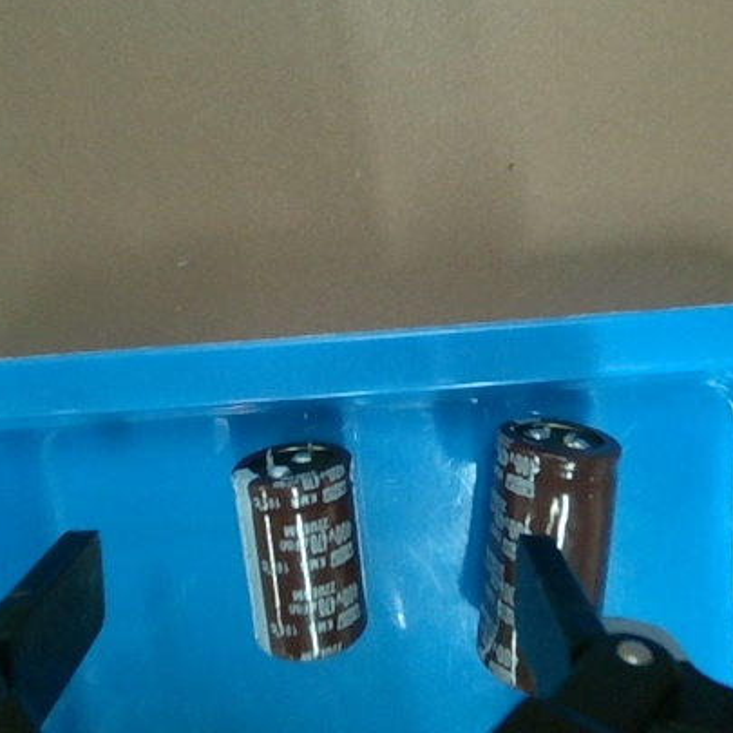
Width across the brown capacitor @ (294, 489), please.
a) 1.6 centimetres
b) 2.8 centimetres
b) 2.8 centimetres

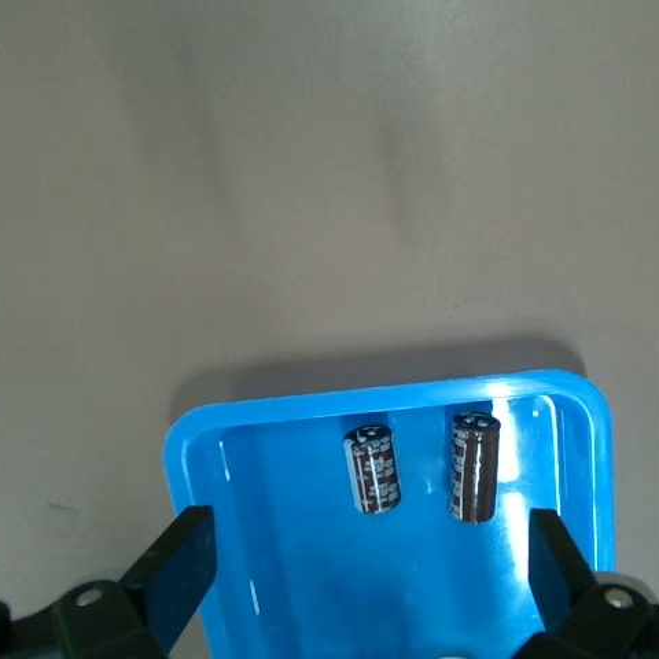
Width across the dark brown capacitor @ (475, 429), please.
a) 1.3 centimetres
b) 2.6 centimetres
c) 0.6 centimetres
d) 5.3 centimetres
b) 2.6 centimetres

